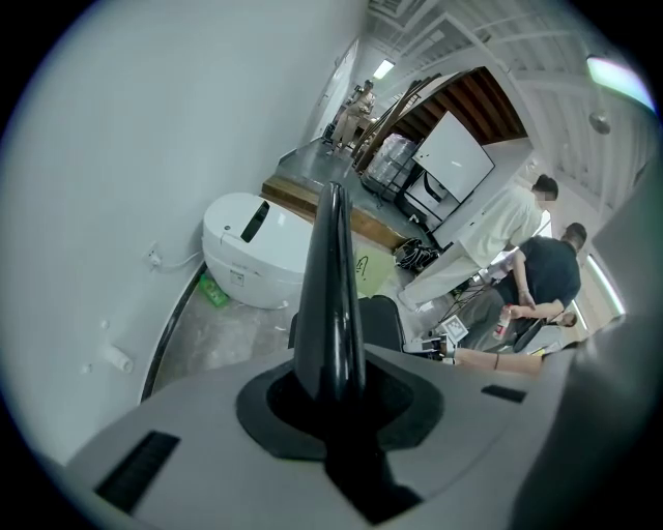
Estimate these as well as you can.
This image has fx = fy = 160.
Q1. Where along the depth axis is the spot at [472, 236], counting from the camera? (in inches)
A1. 43.6 inches

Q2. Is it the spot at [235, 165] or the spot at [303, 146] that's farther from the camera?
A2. the spot at [303, 146]

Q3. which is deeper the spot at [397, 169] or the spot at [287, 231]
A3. the spot at [397, 169]

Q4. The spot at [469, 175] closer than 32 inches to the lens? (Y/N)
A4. N

